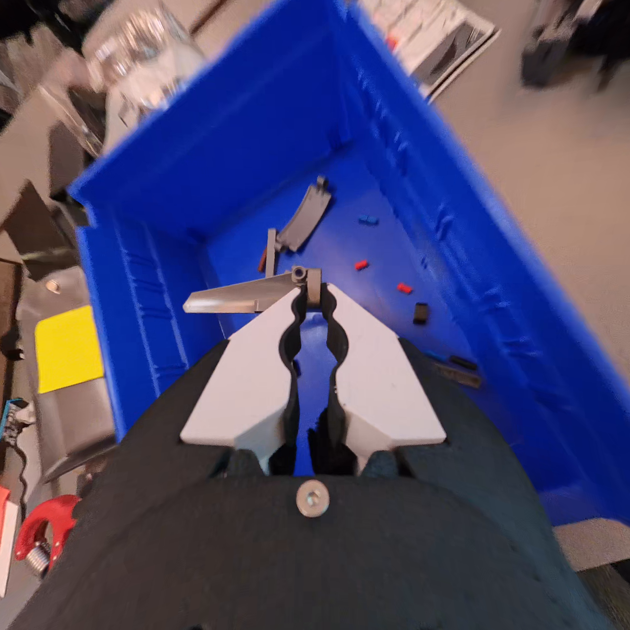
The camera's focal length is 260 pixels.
I want to know how far the point at (37, 462) is from the camera. Reply in plain English. Answer: The camera is 288 mm from the point at (37, 462).
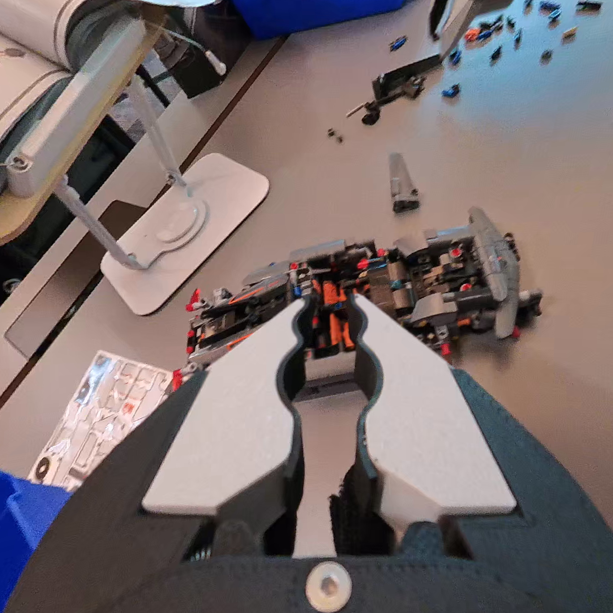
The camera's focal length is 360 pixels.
I want to know how far the point at (18, 133) is from the camera. Reply in plain English. Answer: The camera is 304 mm from the point at (18, 133).
